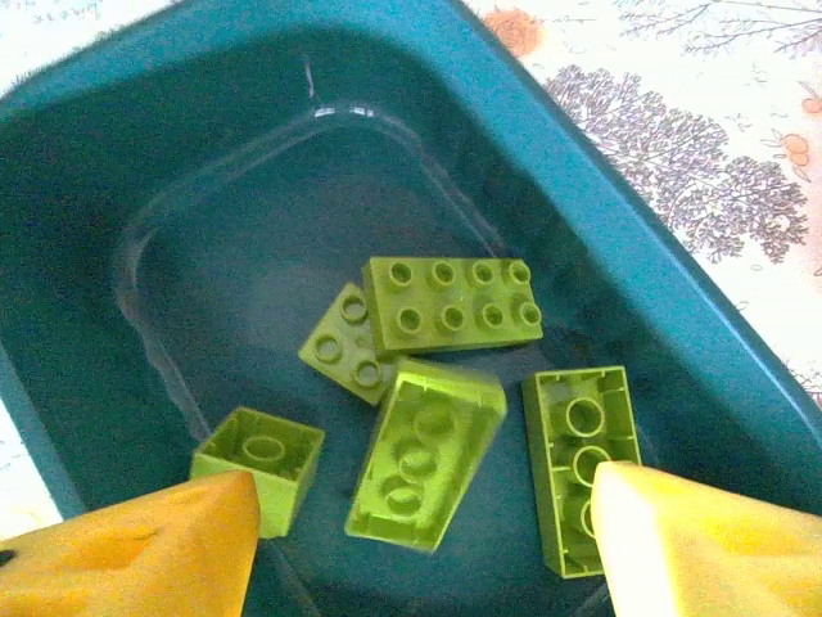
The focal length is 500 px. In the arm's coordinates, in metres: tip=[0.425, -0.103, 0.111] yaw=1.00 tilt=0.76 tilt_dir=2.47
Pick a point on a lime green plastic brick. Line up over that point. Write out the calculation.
Lime green plastic brick: pixel (443, 411)
Spot straight below the gripper: (406, 483)
Offset right in the picture ≈ 0.010 m
Offset up in the picture ≈ 0.020 m
Picture right, in the arm's axes = (cos(yaw), sin(yaw)) = (cos(1.00), sin(1.00)) = (0.540, 0.841)
Picture up, in the arm's axes = (-sin(yaw), cos(yaw)) = (-0.841, 0.540)
Move = offset right * picture right + offset up * picture up = 0.010 * (0.540, 0.841) + 0.020 * (-0.841, 0.540) = (-0.011, 0.019) m
New position = tip + move = (0.425, -0.103) + (-0.011, 0.019) = (0.414, -0.084) m
Length of the move = sqrt((-0.011)^2 + 0.019^2) = 0.022 m
Lined up before moving (within 0.02 m)? 0.022 >= 0.02, so no
